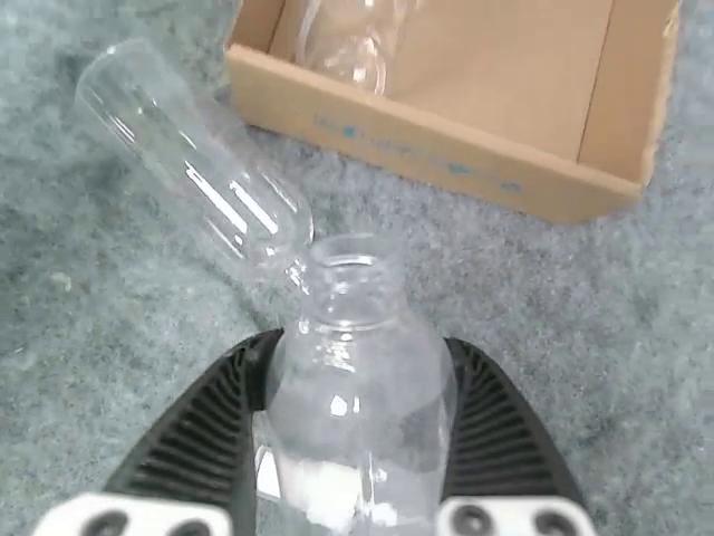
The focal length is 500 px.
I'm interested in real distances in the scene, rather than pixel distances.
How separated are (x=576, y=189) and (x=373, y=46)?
112 mm

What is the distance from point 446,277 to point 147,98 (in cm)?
15.1

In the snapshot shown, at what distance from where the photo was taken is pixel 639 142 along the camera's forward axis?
0.190 metres

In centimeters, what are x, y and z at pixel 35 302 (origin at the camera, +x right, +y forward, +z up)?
(-13.4, 20.4, -1.3)

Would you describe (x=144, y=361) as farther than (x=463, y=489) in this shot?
Yes

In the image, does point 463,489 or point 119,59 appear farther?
point 119,59

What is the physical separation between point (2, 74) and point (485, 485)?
0.250 m

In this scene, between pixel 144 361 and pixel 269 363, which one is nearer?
pixel 269 363

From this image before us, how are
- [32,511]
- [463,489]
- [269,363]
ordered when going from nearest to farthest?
[463,489], [269,363], [32,511]

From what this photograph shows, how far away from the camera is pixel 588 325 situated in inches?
9.01

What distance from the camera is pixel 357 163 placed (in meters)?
0.226

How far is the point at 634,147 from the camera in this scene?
0.192 m

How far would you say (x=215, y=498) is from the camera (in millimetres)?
82

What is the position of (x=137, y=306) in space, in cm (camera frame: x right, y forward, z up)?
(-9.4, 20.7, -1.5)

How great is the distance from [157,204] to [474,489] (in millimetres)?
179

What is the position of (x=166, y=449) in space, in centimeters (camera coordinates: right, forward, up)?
(-3.5, 8.9, -3.2)

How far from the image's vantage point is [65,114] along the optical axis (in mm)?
215

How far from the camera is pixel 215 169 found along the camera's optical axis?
21.6 cm

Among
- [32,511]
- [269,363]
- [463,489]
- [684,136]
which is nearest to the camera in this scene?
[463,489]

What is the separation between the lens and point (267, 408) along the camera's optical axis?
122 mm

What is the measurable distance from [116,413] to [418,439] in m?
0.139

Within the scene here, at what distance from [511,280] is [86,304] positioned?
0.594 feet

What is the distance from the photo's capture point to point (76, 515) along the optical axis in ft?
0.237
